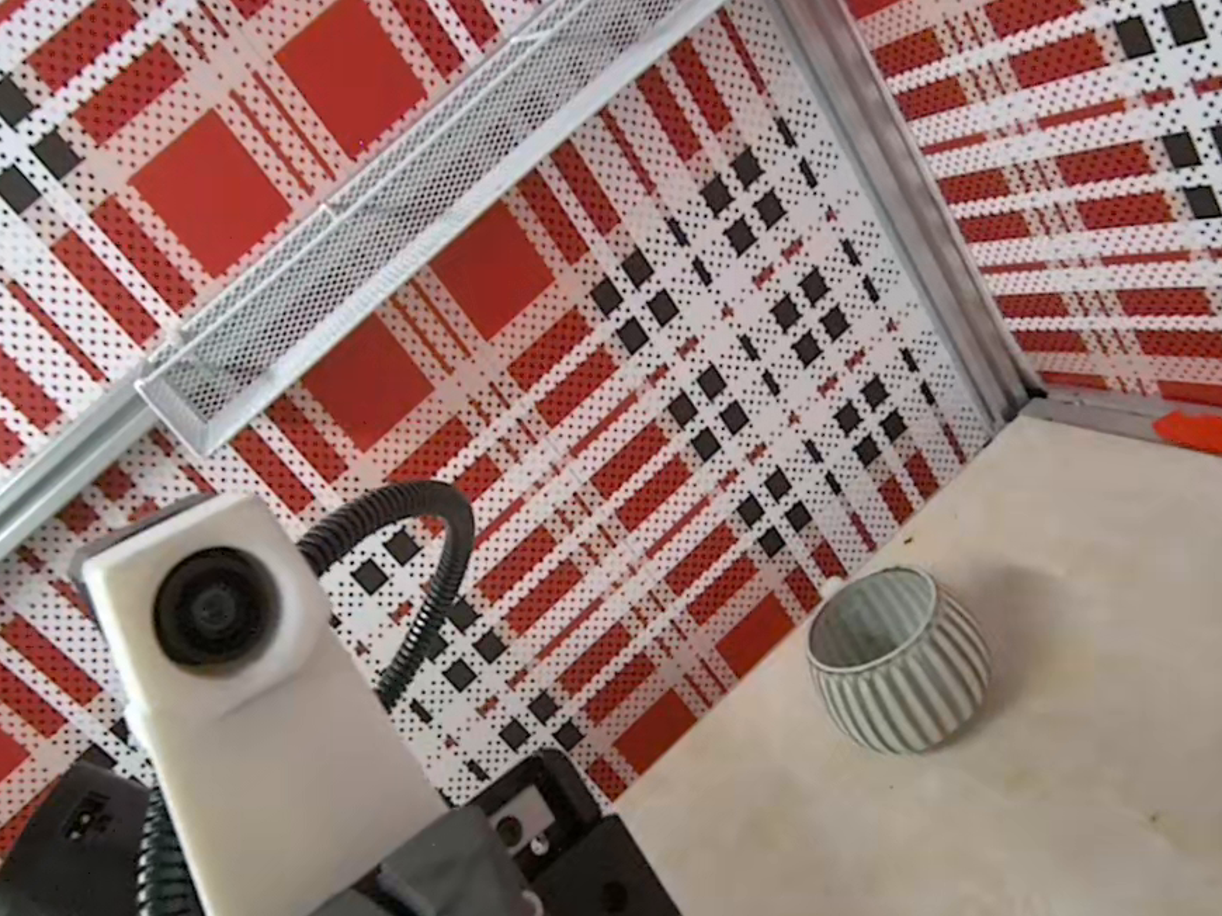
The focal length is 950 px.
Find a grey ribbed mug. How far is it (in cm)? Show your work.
Location: (896, 663)
Edges: (858, 578), (942, 746)
Apparent size = sqrt((942 - 858)^2 + (746 - 578)^2) = 188 px
Real size: about 11.1 cm
Distance = focal length * real size / apparent size = 950 * 11.1 / 188 = 56.1 cm
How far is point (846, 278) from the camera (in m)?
0.759
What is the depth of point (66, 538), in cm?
62.5
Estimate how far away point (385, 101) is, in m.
0.623
